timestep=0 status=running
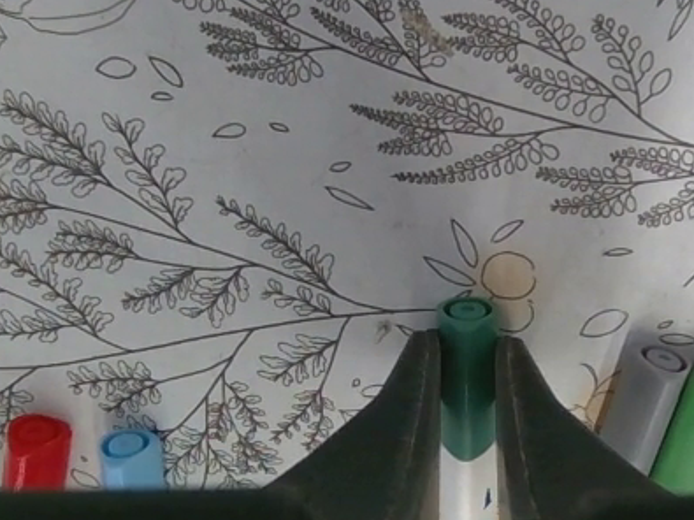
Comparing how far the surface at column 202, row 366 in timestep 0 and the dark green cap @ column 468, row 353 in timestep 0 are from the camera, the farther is the surface at column 202, row 366 in timestep 0.
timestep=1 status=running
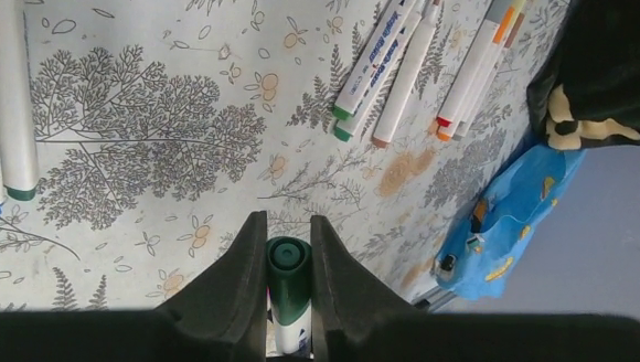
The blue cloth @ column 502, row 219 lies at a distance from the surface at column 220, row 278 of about 57.1 centimeters.
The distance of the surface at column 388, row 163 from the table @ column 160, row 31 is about 24.4 centimeters.
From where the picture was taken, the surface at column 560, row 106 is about 55.3 centimeters away.
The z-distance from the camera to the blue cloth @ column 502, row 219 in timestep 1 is 60.4 centimeters.
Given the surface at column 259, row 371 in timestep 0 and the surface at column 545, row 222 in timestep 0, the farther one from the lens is the surface at column 259, row 371 in timestep 0.
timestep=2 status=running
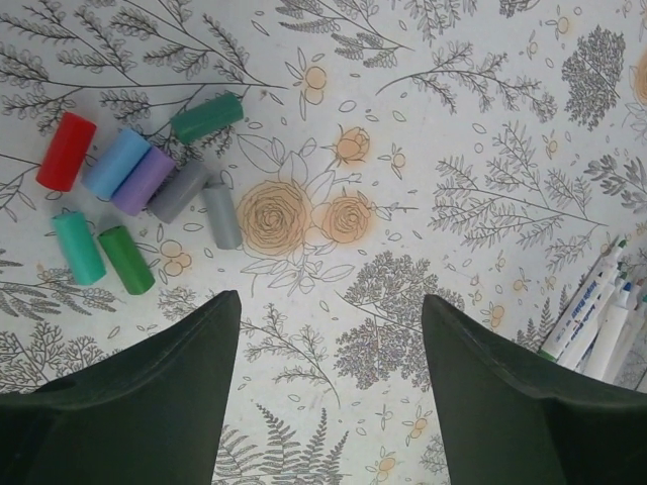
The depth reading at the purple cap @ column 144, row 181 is 18.7 centimeters.
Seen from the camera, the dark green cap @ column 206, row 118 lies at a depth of 19.0 centimeters.
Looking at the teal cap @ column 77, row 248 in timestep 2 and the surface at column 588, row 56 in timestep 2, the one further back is the surface at column 588, row 56 in timestep 2.
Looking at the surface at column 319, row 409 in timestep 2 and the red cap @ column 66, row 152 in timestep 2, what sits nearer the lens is the red cap @ column 66, row 152 in timestep 2.
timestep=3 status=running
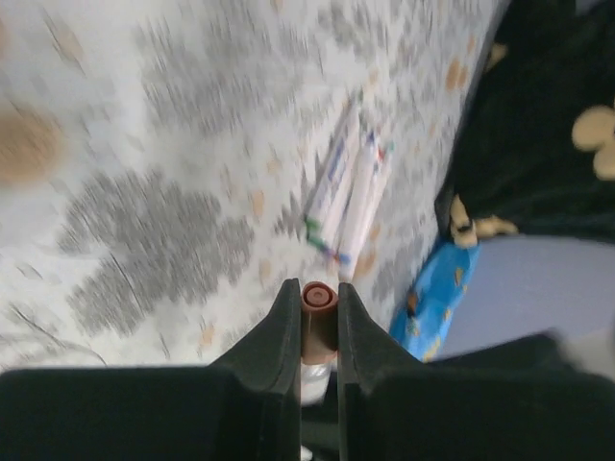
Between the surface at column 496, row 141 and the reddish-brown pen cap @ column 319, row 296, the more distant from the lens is the surface at column 496, row 141.
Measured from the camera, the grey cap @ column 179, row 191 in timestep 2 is 19.5 centimeters away.
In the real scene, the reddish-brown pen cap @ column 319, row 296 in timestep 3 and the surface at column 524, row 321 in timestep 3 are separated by 75.6 centimeters, point to point.
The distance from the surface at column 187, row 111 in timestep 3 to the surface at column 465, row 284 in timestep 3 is 58.1 centimeters.
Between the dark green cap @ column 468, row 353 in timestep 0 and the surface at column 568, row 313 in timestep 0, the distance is 2.1 centimeters.
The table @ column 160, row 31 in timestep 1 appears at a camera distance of 19.0 centimeters.
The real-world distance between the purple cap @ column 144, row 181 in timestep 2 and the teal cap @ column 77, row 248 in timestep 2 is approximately 3.9 centimeters.
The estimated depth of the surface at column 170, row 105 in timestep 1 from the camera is 21.3 centimeters.
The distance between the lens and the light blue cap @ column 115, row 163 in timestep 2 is 18.1 centimeters.
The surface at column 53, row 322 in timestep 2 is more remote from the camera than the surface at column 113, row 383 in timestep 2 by 12.1 centimeters.
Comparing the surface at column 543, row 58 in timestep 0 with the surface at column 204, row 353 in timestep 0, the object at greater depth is the surface at column 204, row 353 in timestep 0.
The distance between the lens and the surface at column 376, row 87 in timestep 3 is 34.8 centimeters.
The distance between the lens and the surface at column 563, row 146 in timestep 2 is 28.3 centimeters.
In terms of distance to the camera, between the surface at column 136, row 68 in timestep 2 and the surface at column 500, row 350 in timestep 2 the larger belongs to the surface at column 136, row 68 in timestep 2.
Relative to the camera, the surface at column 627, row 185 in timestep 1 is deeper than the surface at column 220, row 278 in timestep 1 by 58.9 centimeters.
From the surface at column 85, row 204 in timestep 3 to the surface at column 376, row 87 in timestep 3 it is 25.1 centimeters.
